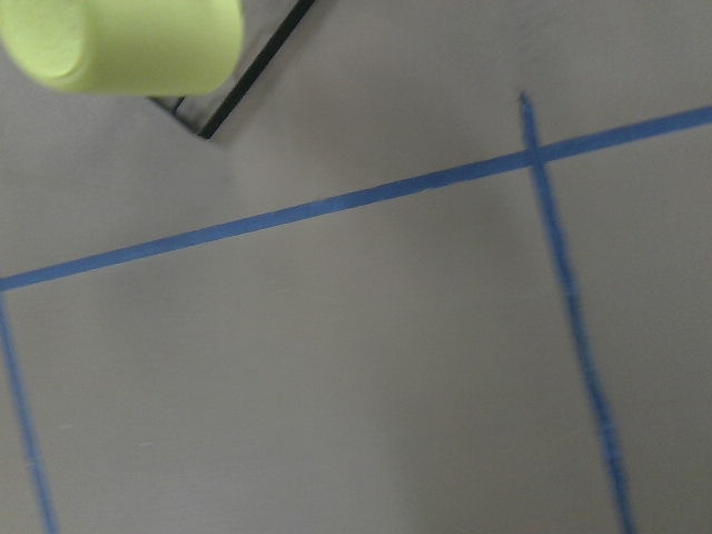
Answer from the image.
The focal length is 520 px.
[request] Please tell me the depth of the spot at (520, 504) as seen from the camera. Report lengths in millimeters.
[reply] 318 millimeters
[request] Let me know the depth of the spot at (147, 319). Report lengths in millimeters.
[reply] 371 millimeters
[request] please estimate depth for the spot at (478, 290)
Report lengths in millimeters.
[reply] 320 millimeters
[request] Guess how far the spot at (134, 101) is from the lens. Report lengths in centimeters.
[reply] 36.8 centimeters
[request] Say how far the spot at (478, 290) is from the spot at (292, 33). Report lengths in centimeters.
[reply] 20.7 centimeters
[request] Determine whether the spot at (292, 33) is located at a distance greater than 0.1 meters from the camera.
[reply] yes
